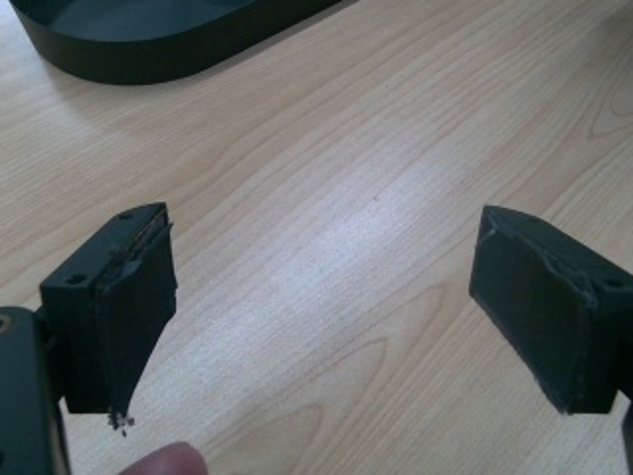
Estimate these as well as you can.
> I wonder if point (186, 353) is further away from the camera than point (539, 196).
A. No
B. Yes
A.
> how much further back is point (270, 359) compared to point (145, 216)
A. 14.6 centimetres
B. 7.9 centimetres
B.
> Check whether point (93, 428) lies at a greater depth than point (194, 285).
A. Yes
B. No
B.
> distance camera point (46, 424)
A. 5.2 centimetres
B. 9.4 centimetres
A.
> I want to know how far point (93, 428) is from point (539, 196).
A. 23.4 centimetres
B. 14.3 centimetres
A.
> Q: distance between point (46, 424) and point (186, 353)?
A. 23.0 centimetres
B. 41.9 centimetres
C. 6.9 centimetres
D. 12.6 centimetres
D.
